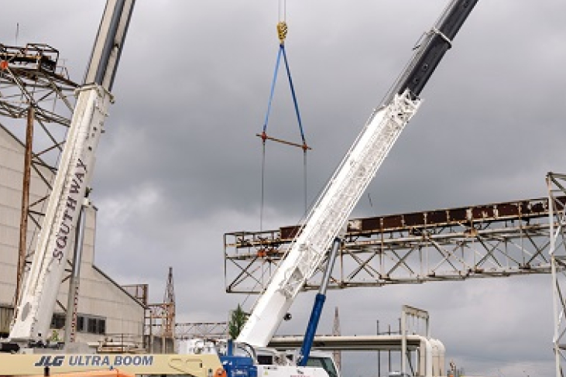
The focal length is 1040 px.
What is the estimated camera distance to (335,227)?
2951 centimetres

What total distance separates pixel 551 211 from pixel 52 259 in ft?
55.4

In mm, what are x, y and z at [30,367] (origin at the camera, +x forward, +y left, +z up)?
(26917, 6509, -4610)

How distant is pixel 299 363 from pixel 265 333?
140 centimetres

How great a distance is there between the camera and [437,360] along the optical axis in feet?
123

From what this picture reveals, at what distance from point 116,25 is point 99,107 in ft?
8.16

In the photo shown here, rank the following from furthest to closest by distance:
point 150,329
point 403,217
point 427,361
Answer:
point 150,329
point 403,217
point 427,361

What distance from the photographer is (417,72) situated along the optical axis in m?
30.4

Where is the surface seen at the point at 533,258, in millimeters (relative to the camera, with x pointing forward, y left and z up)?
(41415, -9975, -2777)

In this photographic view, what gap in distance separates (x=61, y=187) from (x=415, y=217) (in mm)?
19062

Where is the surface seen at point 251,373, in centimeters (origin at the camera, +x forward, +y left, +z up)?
(2813, 85, -499)

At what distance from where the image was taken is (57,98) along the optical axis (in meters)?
38.6

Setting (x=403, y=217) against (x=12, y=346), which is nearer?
(x=12, y=346)

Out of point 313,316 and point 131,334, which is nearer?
point 313,316

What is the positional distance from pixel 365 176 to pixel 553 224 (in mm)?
9554

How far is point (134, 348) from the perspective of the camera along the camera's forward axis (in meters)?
53.5

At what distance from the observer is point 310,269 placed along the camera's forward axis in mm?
29376

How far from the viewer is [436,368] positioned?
37326 mm

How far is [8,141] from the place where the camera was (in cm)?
4957

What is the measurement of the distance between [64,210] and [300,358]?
796 cm

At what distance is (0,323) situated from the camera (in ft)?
160

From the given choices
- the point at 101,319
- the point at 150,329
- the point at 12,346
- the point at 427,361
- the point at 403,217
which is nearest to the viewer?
the point at 12,346
